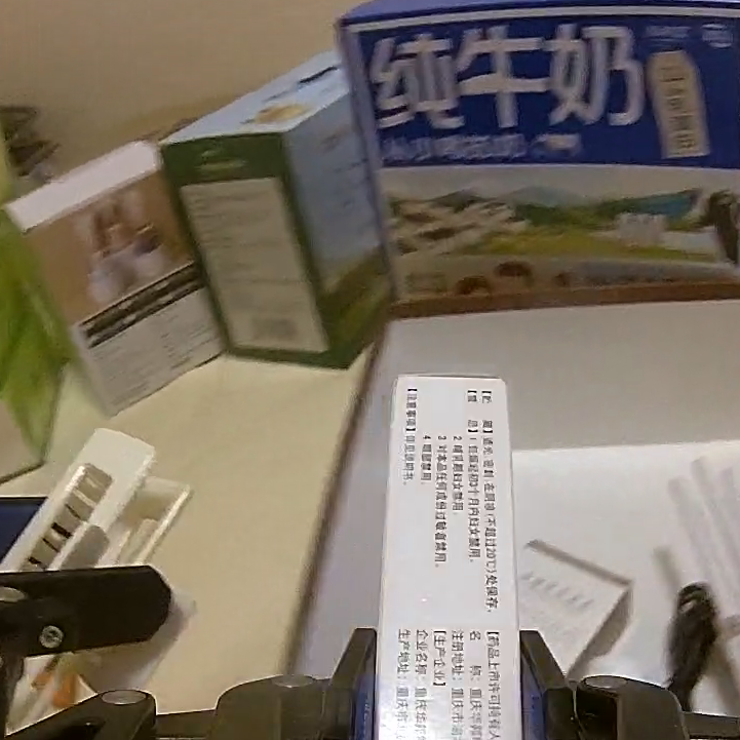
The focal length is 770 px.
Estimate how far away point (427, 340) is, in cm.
44.8
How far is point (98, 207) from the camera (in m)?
0.526
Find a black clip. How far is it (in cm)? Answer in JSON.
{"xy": [695, 638], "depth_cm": 35.3}
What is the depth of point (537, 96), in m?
0.370
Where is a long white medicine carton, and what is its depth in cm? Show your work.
Position in the image: (443, 567)
Endpoints: (379, 618), (517, 618)
Apparent span = 517 - 379 = 138 px
True span: about 2.2 cm
Depth = focal length * true span / apparent span = 770 * 2.2 / 138 = 12.3 cm
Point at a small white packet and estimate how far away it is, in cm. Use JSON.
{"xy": [572, 597], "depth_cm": 36.4}
